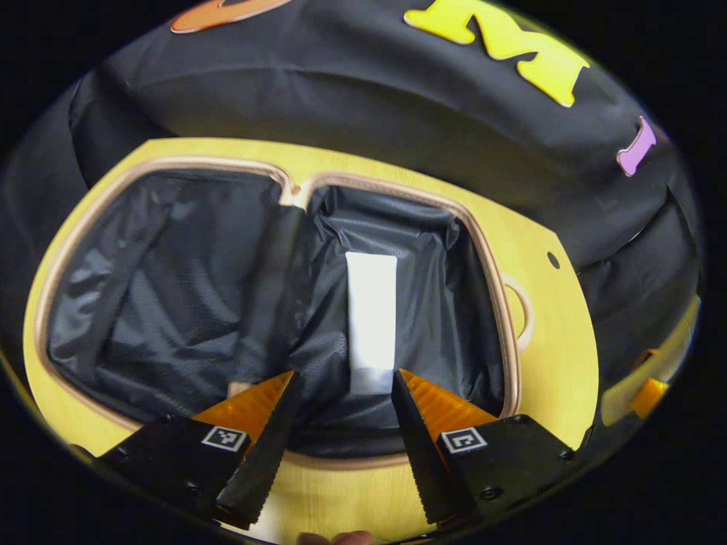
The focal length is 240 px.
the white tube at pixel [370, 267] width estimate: 4 centimeters
